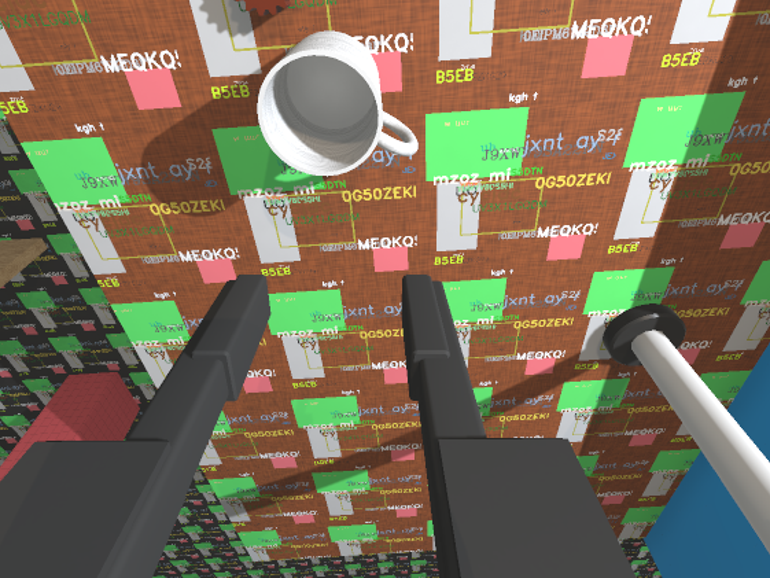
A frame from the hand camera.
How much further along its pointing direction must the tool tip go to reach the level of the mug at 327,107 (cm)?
28.2 centimeters
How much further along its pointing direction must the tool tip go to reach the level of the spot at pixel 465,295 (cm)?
31.7 centimeters
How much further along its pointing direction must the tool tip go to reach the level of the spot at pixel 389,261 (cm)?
30.9 centimeters
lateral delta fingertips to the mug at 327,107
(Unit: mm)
left by 31 millimeters
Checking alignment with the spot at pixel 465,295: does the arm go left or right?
right
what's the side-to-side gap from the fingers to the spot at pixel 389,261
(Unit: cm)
right by 2.4 centimeters
